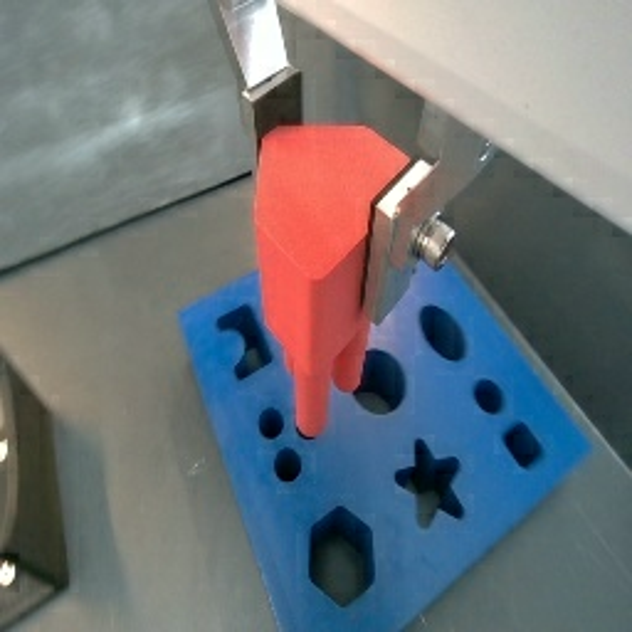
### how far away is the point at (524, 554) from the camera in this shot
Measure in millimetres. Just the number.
281

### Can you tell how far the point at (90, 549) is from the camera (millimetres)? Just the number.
281

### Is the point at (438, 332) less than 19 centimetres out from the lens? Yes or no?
no

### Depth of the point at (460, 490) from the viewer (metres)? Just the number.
0.25

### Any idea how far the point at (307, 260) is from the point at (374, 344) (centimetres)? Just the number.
21

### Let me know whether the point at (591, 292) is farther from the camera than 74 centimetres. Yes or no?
no

